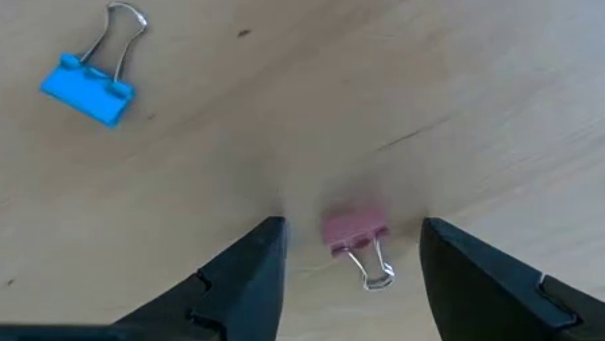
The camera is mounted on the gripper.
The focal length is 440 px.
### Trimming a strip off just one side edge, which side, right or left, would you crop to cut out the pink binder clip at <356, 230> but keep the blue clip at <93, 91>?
right

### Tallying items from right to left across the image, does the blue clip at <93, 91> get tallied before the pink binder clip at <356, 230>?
no

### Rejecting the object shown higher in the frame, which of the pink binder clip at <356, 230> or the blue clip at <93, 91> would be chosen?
the pink binder clip

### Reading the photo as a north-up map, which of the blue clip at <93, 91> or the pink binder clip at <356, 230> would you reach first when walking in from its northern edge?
the blue clip

